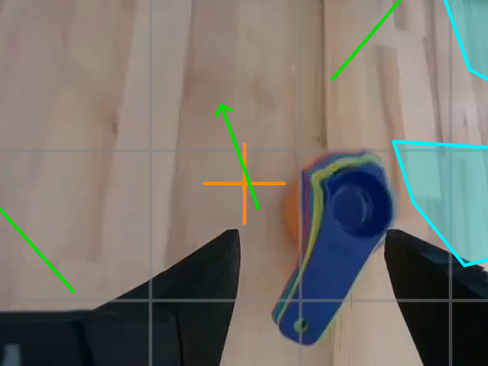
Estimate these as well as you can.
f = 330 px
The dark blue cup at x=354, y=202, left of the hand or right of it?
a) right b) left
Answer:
a
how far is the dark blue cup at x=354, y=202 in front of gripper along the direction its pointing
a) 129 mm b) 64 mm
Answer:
a
